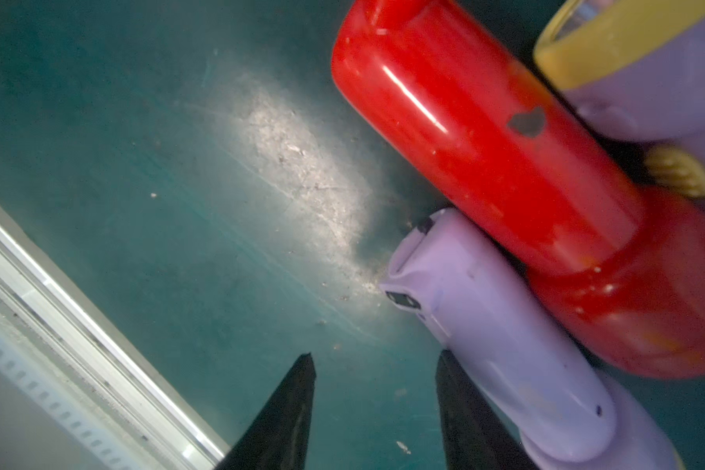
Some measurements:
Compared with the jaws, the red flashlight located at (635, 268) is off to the right.
